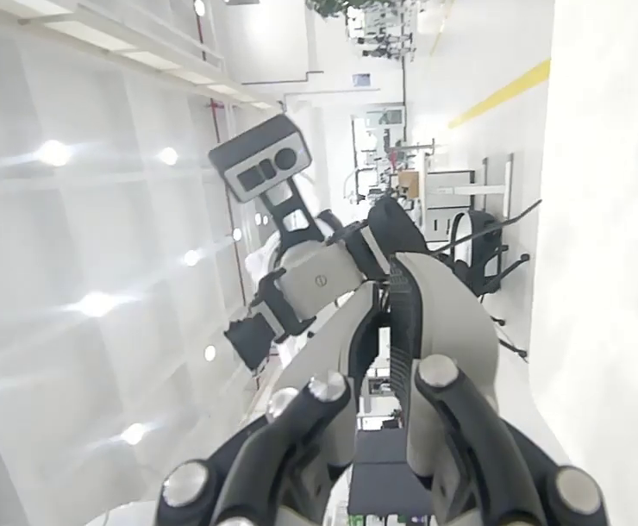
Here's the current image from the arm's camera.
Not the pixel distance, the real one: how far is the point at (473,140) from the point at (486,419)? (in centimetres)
409.3 centimetres
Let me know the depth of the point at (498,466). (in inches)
2.5 inches
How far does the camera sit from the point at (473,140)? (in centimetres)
365.8 centimetres
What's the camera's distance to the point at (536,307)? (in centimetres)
50.9 centimetres
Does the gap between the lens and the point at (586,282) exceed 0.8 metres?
nope
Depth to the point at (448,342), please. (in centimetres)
9.3 centimetres
